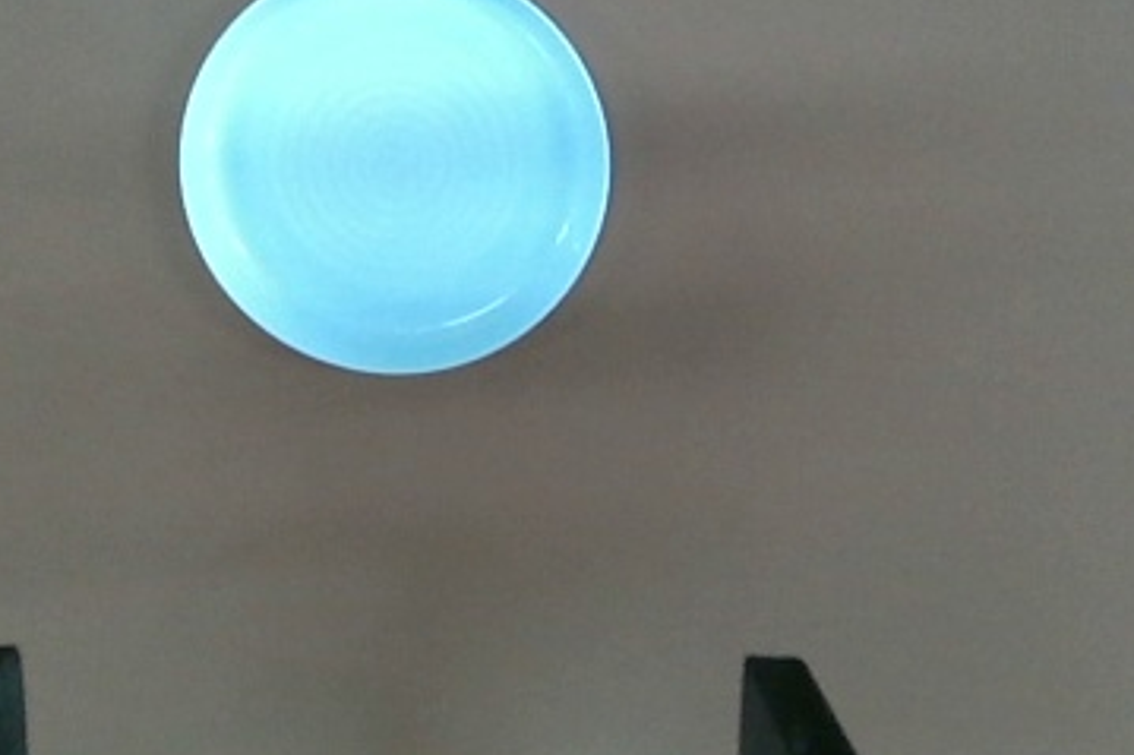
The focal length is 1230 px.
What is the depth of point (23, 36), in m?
0.523
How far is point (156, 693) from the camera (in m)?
0.612
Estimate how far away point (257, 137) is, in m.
0.534
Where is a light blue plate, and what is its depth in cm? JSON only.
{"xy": [393, 137], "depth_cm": 53.6}
